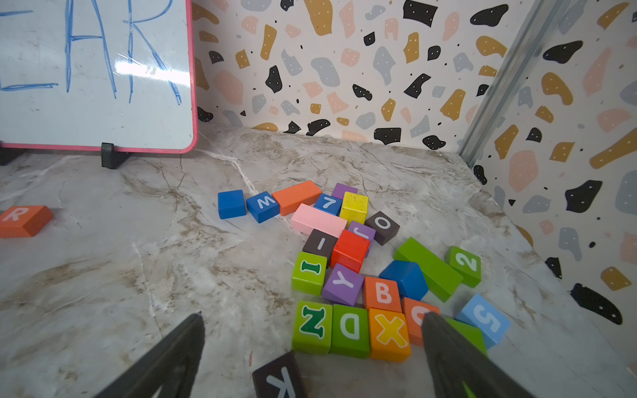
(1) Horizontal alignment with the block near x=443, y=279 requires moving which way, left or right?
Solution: Relative to the end effector, the block near x=443, y=279 falls on the right.
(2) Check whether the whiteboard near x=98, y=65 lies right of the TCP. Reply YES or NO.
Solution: NO
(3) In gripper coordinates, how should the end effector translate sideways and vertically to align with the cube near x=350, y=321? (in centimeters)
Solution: To center the cube near x=350, y=321 on the tool axis, the gripper moves 2.8cm right and 7.3cm down.
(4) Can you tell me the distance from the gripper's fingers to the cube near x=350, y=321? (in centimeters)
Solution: The cube near x=350, y=321 sits 9.5cm from the gripper's fingertips.
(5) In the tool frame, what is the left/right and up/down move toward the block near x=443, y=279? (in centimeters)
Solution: Aligning the claw with the block near x=443, y=279 in the gripper frame takes 12.2cm right and 7.2cm down.
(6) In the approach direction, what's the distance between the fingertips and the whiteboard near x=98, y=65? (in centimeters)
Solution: The whiteboard near x=98, y=65 lies ahead of the gripper tips, along the gripper axis, by 26.9cm.
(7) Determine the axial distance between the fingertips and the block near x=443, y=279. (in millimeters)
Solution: In the pointing direction, the distance still to close between the jaws and the block near x=443, y=279 is 96mm.
